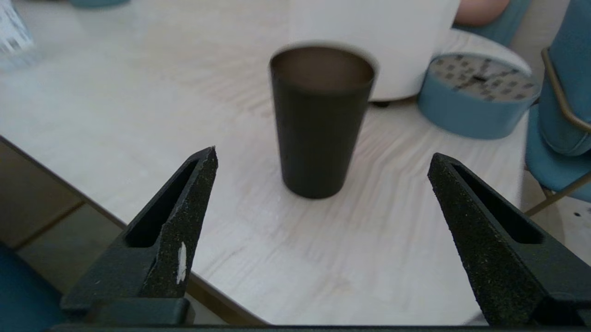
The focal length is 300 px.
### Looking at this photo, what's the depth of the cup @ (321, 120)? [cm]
The depth is 23 cm.

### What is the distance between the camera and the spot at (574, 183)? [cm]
It's roughly 76 cm from the lens.

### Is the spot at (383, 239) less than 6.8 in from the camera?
no

